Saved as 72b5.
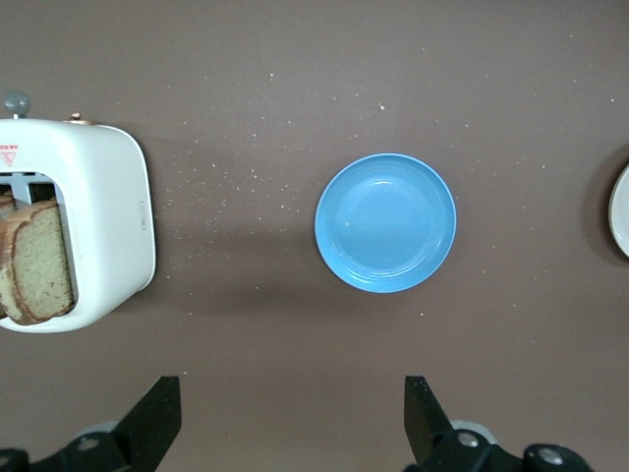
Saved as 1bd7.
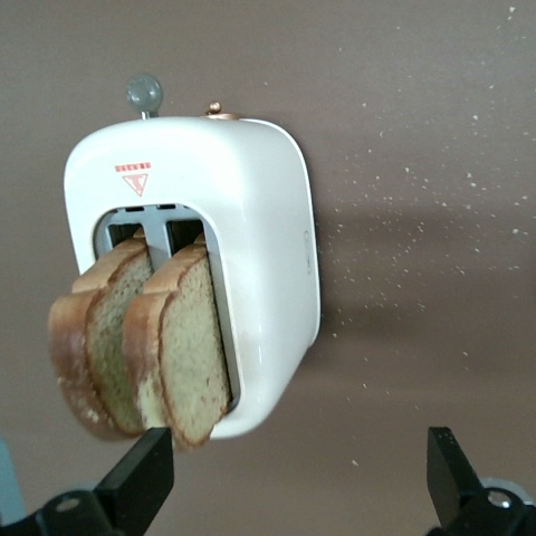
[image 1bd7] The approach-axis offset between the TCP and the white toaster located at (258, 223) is 115 millimetres.
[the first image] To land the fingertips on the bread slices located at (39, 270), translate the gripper 251 millimetres to the left, 17 millimetres up and 192 millimetres forward.
